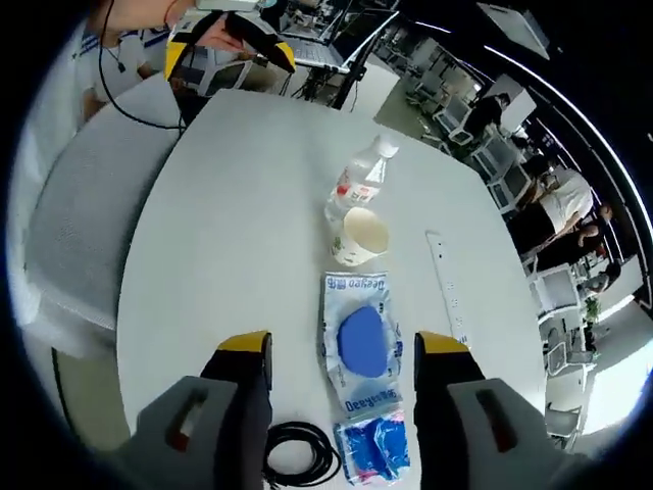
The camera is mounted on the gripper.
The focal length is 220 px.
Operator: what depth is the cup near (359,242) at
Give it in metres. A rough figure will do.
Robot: 0.28 m
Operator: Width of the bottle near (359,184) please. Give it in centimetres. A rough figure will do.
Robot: 6 cm
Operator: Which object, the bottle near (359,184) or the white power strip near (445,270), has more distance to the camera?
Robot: the white power strip
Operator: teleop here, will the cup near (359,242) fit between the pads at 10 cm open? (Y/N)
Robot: Y
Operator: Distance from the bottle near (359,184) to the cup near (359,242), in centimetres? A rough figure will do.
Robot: 8 cm
